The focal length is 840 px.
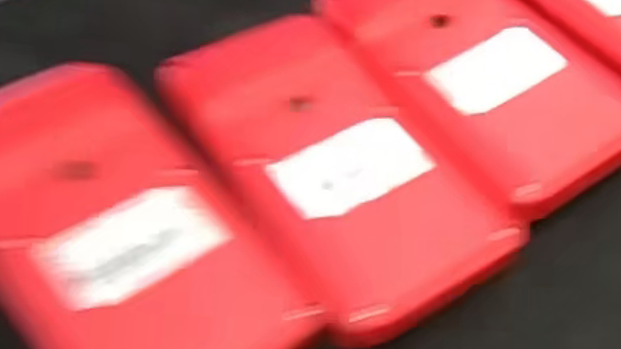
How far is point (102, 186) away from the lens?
25.5 centimetres

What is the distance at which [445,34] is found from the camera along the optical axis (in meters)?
0.299

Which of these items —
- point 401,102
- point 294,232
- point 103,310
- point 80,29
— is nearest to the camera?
point 103,310

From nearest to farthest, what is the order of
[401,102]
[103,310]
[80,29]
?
[103,310] → [401,102] → [80,29]

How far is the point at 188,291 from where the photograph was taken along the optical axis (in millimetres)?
237

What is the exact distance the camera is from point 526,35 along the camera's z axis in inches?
11.51

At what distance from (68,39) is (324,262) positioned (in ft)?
0.474

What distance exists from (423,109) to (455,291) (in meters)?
0.066

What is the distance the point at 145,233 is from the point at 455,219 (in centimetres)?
9.1

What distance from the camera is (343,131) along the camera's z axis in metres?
0.272

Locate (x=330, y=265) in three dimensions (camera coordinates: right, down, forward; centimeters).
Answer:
(0.6, 2.6, 24.8)

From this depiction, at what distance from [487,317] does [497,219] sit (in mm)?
31

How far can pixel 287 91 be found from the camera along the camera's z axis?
0.285m

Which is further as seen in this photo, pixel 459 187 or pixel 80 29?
pixel 80 29

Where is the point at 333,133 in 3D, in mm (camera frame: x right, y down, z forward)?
(8, -13, 274)

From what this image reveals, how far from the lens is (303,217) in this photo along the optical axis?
0.834ft

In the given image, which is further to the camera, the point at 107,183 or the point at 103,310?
the point at 107,183

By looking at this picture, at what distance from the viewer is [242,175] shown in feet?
0.866

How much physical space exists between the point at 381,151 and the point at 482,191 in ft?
0.113

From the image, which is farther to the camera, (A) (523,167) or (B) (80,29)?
(B) (80,29)

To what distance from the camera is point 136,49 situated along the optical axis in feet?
1.098

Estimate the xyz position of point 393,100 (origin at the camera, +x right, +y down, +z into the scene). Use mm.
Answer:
(28, -25, 283)

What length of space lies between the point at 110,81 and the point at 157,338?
0.301ft
